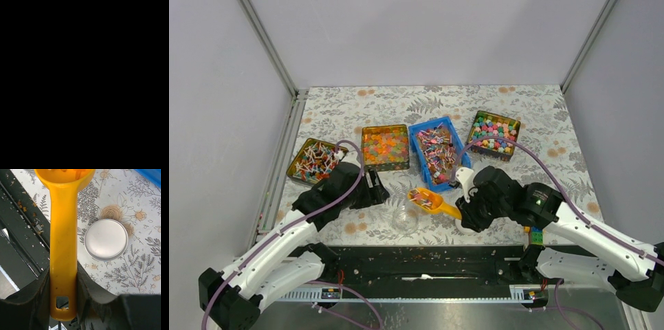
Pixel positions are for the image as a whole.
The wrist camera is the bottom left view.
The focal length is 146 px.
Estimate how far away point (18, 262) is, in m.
0.339
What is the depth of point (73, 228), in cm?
11.5
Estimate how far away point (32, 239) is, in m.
0.324
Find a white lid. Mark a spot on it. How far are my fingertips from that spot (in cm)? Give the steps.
Where the fingertips would meet: at (63, 269), depth ≈ 14.9 cm
White lid: at (106, 239), depth ≈ 29.6 cm
Ahead = object depth - fingertip depth = 29.6 - 14.9 = 14.7 cm
Right of the fingertips ≈ 8.6 cm
Down from the fingertips ≈ -4.2 cm
Straight-line distance = sqrt(ahead^2 + right^2 + down^2) = sqrt(14.7^2 + 8.6^2 + (-4.2)^2) = 17.5 cm
